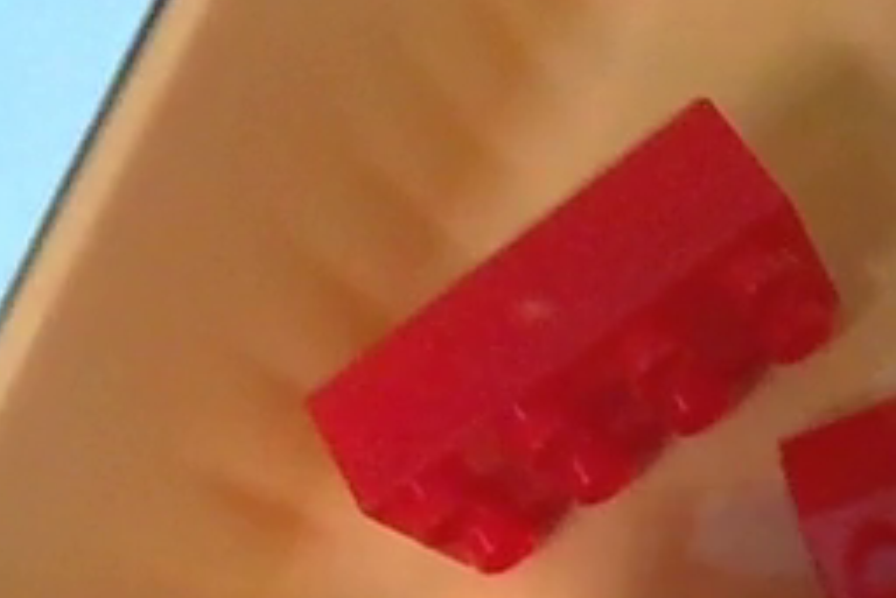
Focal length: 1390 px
<question>Would the red lego at (x=617, y=330) have to shift to the right or to the left to be centred horizontally in the shot?</question>
<answer>left</answer>
<question>Is the red lego at (x=617, y=330) less than 5.4 centimetres in width? (yes/no)</question>
<answer>yes</answer>
